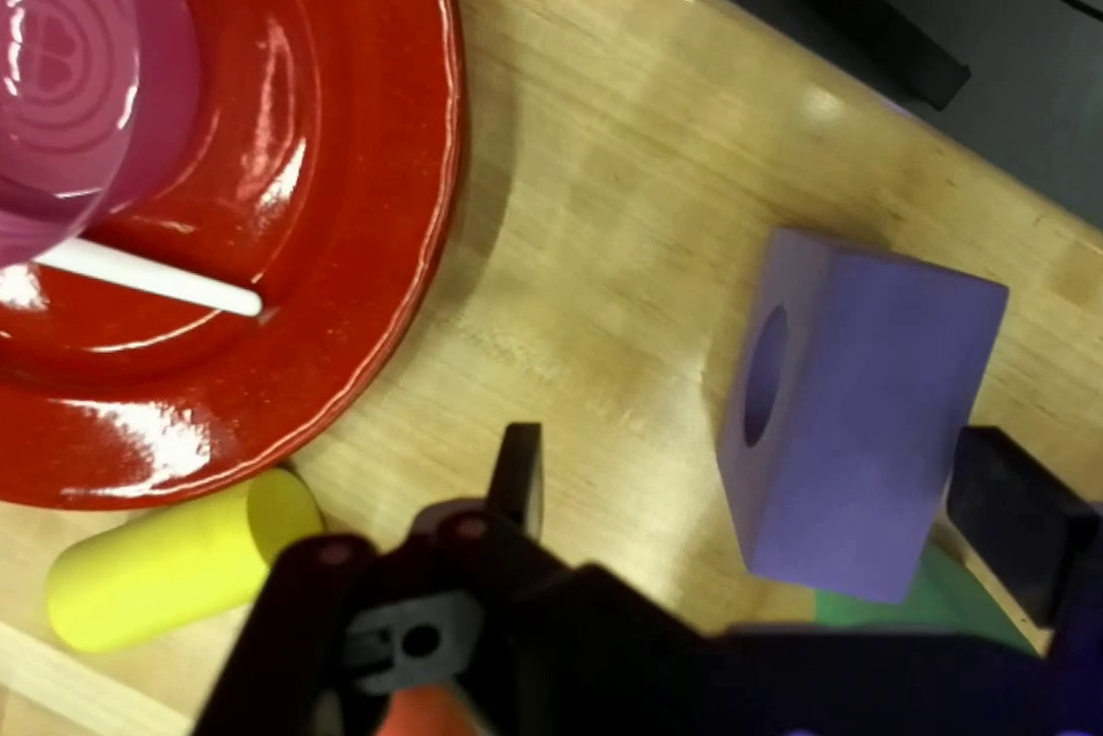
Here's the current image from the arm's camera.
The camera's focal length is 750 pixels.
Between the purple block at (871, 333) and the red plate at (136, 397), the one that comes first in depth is the purple block.
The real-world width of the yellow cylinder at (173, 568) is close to 4 cm.
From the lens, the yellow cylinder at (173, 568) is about 23 cm away.
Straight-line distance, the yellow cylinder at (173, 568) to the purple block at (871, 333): 21 cm.
